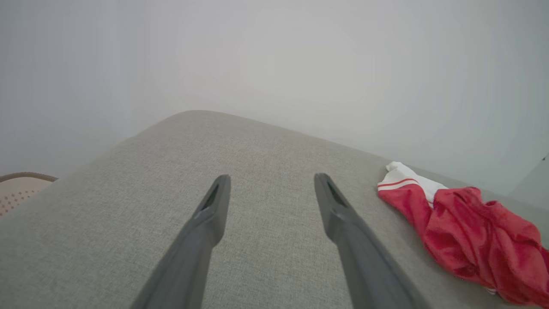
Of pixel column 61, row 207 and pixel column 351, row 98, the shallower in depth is pixel column 61, row 207.
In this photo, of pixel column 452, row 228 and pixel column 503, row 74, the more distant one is pixel column 503, row 74.
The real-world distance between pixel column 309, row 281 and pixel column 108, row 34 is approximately seventy-eight centimetres.
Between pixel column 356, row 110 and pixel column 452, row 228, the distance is forty-three centimetres.
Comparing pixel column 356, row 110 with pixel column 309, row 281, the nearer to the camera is pixel column 309, row 281.
